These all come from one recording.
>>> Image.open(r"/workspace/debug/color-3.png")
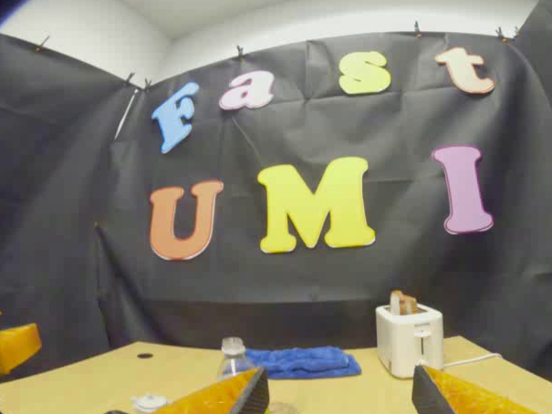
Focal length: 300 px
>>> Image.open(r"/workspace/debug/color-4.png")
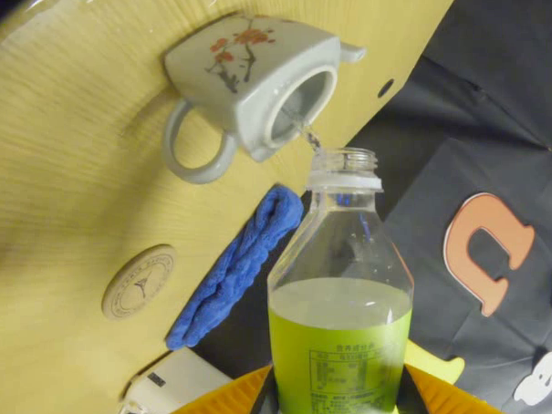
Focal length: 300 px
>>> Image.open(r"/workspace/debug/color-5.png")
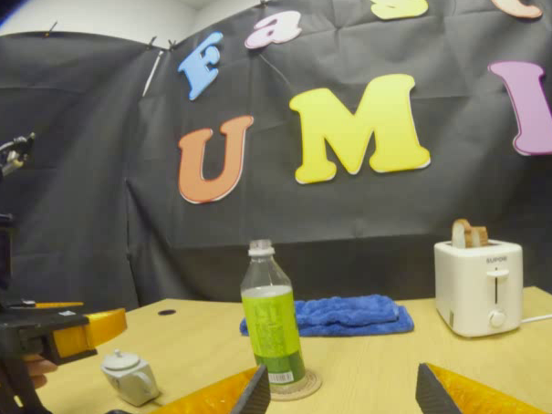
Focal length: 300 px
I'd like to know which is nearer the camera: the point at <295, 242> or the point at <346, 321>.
The point at <346, 321>

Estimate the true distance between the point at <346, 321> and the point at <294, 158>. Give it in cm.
52.3 centimeters

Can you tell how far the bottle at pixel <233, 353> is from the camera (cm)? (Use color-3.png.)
31.9 centimeters

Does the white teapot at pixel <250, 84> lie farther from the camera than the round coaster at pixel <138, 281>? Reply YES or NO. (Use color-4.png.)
NO

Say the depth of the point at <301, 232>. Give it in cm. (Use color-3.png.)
90.2 centimeters

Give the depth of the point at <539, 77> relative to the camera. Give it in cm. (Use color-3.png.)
72.1 centimeters

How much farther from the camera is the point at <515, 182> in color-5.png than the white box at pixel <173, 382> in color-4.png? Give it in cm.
8.6 centimeters

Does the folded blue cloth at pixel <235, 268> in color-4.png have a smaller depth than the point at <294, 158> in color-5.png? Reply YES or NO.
YES

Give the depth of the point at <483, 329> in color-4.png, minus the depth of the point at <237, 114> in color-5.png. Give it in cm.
-37.7 centimeters

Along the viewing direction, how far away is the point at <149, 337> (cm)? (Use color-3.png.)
97.6 centimeters

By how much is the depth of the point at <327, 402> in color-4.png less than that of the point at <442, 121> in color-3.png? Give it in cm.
78.0 centimeters

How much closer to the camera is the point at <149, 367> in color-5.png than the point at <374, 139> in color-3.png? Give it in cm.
62.9 centimeters

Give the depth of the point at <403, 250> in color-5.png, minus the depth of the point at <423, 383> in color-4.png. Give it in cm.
53.8 centimeters

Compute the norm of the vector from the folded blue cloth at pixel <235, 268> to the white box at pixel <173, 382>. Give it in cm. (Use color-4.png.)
26.8 centimeters

